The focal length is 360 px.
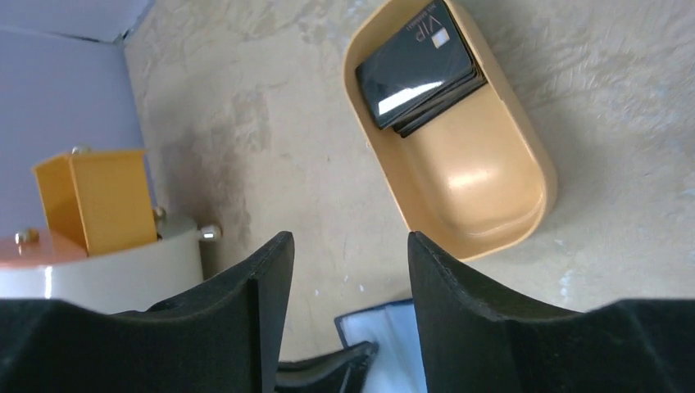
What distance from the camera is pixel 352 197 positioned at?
355 mm

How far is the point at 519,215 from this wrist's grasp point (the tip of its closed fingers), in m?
0.16

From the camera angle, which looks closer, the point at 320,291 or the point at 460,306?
the point at 460,306

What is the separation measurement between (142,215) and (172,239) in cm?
4.8

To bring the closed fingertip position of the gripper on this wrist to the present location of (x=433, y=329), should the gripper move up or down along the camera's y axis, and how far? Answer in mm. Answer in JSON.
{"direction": "down", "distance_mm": 22}

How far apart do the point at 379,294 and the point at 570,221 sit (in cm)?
18.2

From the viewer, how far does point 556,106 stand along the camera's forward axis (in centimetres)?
23.0

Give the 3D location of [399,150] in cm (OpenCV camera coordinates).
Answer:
(3.8, -4.3, 29.6)

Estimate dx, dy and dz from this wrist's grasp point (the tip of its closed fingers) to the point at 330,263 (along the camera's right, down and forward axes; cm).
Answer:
(-2.4, 5.1, 23.9)

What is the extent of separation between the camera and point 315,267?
0.41 meters

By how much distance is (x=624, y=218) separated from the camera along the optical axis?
0.22m

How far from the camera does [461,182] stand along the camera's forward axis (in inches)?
10.84

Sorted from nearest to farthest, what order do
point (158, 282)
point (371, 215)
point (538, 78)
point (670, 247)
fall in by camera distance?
point (670, 247) < point (538, 78) < point (371, 215) < point (158, 282)

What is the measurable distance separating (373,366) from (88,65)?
762 millimetres

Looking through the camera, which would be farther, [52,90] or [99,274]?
[52,90]

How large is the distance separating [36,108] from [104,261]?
42.5cm

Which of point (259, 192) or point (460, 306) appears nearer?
point (460, 306)

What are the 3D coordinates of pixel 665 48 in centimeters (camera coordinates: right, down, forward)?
(17.1, -8.4, 19.3)

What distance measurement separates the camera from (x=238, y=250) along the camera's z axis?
51.2 cm

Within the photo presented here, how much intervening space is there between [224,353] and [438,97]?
0.23 m

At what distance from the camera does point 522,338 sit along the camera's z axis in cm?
5.0

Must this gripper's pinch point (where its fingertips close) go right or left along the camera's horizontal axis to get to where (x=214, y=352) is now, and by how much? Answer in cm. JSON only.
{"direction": "left", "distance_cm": 2.4}

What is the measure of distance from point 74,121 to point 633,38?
81.8cm

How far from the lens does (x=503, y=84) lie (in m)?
0.22

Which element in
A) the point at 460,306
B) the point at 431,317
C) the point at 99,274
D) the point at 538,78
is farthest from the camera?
the point at 99,274

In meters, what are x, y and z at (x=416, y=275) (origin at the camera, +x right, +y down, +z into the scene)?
(0.023, 0.027, 0.131)

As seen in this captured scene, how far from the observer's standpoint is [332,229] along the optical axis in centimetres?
38.0
